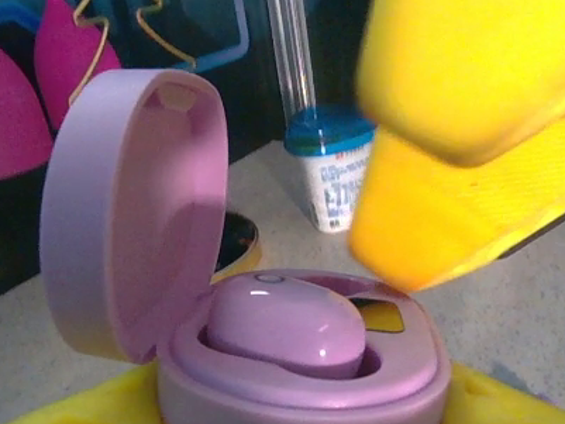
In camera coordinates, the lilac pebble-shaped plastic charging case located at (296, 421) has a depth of 56 millimetres.
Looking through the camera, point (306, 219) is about 596 millimetres away.
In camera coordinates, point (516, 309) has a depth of 407 millimetres.
